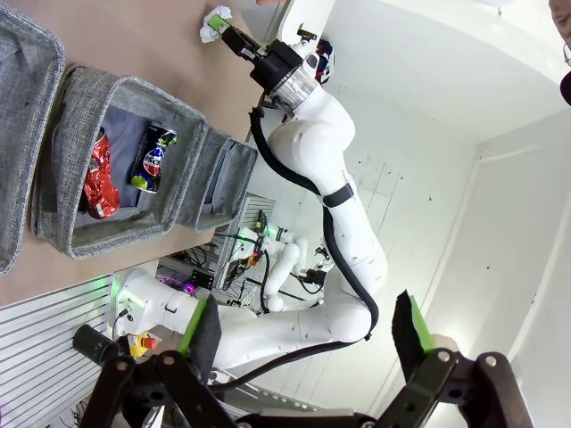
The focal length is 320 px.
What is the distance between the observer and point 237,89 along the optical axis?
31.82 inches

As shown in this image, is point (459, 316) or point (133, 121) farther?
point (459, 316)

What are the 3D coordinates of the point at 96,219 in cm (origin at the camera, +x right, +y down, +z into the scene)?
(-29.6, 0.2, 44.3)

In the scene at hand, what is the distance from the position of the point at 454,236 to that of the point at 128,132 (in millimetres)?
3726

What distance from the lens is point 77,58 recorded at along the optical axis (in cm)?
29.6

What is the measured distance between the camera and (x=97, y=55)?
327 mm

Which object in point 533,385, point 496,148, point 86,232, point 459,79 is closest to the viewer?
point 86,232

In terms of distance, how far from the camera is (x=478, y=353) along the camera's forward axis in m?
2.115

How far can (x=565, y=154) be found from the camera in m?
1.658

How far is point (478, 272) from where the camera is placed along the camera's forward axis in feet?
8.587

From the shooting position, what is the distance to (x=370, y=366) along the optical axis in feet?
12.174

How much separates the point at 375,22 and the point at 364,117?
1.701m

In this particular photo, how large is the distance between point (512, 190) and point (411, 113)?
1565mm

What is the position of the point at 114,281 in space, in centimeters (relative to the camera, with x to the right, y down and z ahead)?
(-47.3, 17.2, 78.8)

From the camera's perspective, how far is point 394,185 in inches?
140.62

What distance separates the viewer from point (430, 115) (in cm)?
327.9

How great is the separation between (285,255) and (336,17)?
1.735 m

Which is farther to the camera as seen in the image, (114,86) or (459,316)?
(459,316)

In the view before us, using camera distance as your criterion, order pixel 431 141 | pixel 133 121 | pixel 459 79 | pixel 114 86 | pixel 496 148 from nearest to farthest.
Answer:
pixel 114 86 < pixel 133 121 < pixel 459 79 < pixel 496 148 < pixel 431 141

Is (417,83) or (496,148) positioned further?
(496,148)

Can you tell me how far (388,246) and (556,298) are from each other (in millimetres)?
2233

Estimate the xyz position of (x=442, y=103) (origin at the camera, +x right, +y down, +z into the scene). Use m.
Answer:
(1.518, -1.131, 2.818)

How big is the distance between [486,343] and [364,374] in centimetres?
204.0
